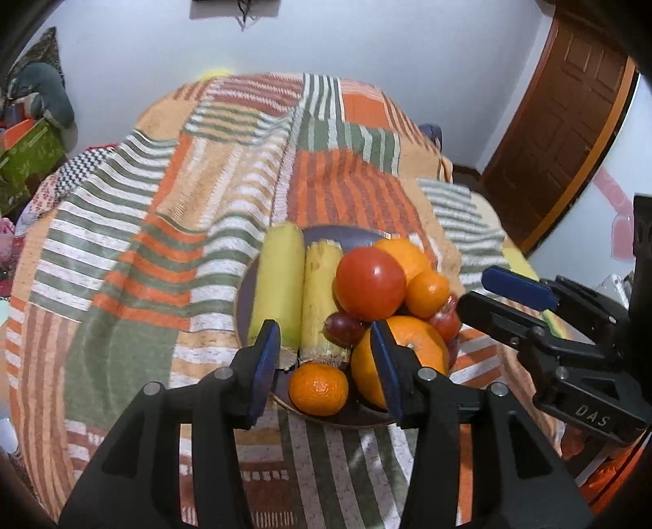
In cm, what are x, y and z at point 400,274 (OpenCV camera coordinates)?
(4.9, 0.8, 16.2)

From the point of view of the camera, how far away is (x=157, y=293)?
18.9cm

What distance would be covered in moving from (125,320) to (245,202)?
0.167 m

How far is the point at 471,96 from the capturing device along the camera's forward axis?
4.265ft

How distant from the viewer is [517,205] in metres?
1.560

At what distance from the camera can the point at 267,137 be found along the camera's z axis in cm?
34.9

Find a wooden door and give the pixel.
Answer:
(571, 134)

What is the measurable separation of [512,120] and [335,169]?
2135mm

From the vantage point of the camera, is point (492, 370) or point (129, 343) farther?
point (492, 370)

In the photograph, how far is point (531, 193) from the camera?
4.602 feet

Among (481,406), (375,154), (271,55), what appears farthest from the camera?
(271,55)

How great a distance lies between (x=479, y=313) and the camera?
11.3 cm

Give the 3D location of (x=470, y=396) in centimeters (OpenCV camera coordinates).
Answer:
(4.9, 4.6, 6.6)

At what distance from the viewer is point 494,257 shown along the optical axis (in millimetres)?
317

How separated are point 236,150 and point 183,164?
8.8 cm

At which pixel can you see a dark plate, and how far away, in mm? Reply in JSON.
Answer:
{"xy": [346, 234], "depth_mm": 258}

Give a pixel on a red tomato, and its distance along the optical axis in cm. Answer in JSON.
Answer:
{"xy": [368, 283], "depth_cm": 15.4}

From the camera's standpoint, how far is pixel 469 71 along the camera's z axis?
3.665ft

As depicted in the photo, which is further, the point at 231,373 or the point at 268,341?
the point at 268,341

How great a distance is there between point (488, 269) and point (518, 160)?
2132mm

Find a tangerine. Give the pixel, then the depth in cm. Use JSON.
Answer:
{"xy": [318, 388], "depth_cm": 13.5}
